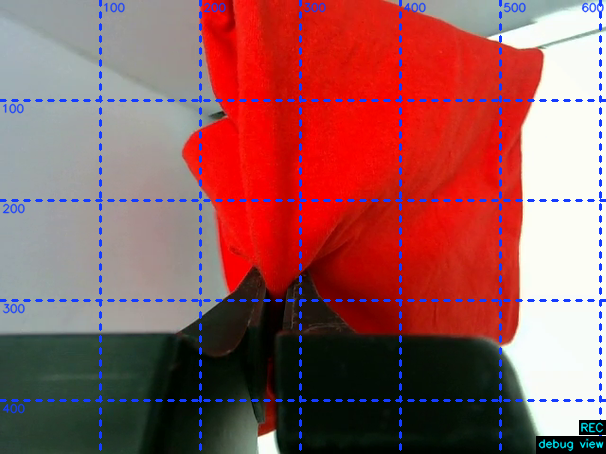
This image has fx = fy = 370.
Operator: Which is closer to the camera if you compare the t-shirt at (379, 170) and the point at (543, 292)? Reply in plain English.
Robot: The t-shirt at (379, 170) is closer to the camera.
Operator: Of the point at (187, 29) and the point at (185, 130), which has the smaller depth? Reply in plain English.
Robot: The point at (187, 29) is in front.
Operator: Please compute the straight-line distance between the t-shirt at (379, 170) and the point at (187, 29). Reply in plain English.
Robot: They're about 268 mm apart.
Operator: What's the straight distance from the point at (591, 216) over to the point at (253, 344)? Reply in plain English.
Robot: The distance is about 347 mm.
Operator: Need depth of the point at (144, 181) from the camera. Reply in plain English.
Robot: I'd estimate 381 mm.
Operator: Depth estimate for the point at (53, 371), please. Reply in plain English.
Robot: That's 33 mm.
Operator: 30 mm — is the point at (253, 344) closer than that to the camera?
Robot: no
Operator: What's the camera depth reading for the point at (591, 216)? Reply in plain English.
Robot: 308 mm.
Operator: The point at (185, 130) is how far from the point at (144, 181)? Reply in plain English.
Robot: My estimate is 100 mm.
